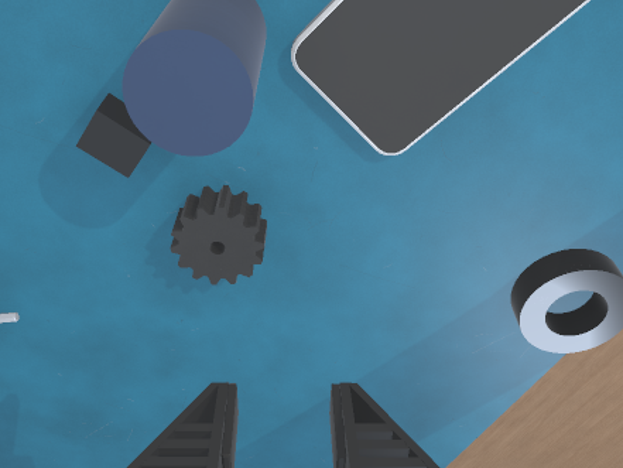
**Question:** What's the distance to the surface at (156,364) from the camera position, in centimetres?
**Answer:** 38 cm.

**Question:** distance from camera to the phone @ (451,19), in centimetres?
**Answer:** 26 cm.

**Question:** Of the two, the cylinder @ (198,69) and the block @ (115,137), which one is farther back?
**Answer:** The block.

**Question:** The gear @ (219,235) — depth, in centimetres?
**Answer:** 30 cm.

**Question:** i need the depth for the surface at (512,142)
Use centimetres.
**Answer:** 30 cm.

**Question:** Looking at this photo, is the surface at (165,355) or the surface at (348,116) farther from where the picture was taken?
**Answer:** The surface at (165,355).

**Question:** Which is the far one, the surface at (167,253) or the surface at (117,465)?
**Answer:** The surface at (117,465).

